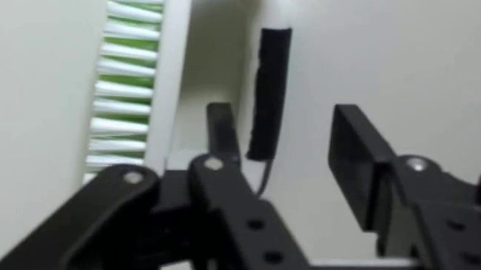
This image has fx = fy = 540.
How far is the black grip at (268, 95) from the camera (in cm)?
19.5
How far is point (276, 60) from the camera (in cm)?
18.8
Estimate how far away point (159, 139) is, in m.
0.181
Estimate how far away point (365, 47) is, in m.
0.201
